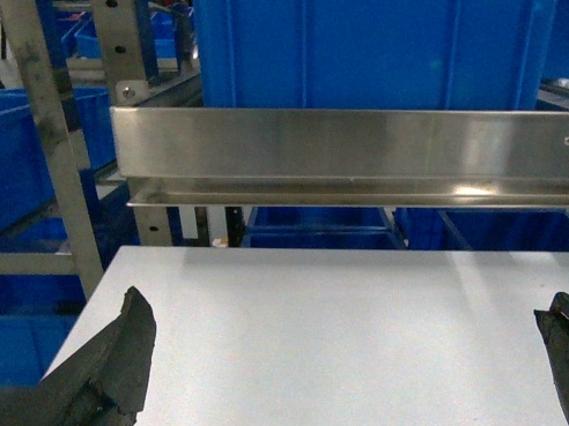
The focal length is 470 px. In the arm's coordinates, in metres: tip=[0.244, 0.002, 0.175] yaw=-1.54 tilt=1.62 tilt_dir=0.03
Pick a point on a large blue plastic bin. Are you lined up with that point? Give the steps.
Large blue plastic bin: pixel (381, 17)
Going straight down, the gripper lands: below the image
Offset right in the image: about 0.057 m
Offset up in the image: about 0.371 m
Image right, in the arm's axes = (cos(yaw), sin(yaw)) = (cos(-1.54), sin(-1.54)) = (0.031, -1.000)
Image up, in the arm's axes = (-sin(yaw), cos(yaw)) = (1.000, 0.031)
Move = offset right * image right + offset up * image up = 0.057 * (0.031, -1.000) + 0.371 * (1.000, 0.031) = (0.373, -0.045) m
Goal = tip + move = (0.244, 0.002) + (0.373, -0.045) = (0.617, -0.043) m
Distance to move = sqrt(0.373^2 + (-0.045)^2) = 0.376 m
Lined up (within 0.02 m)? 0.376 >= 0.02, so no
